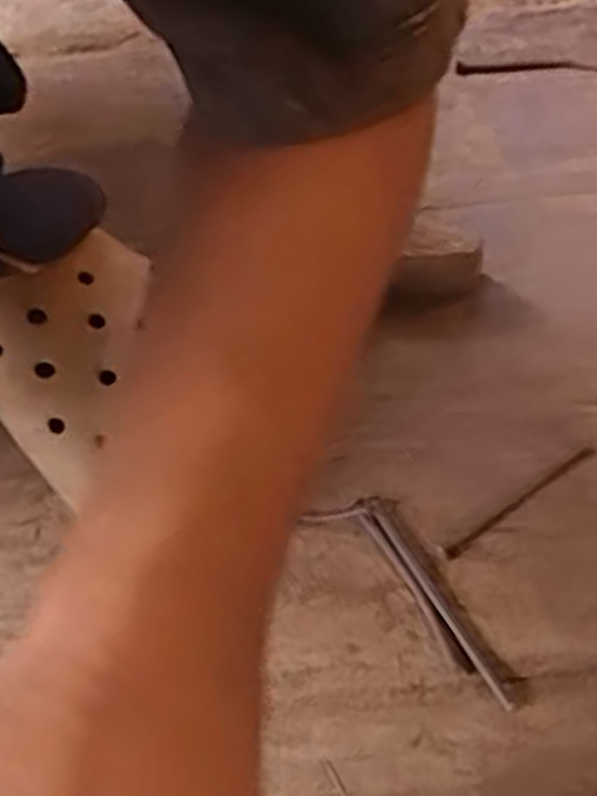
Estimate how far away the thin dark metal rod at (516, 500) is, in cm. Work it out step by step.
Edge pixels: (442, 555), (594, 447)
Physical size ≈ 8.9 cm
Size in pixels = √((594 - 442)² + (555 - 447)²) = 186 px
Focal length ≈ 980 px
Depth = focal length × physical size / size in pixels = 980 × 8.9 / 186 = 46.9 cm
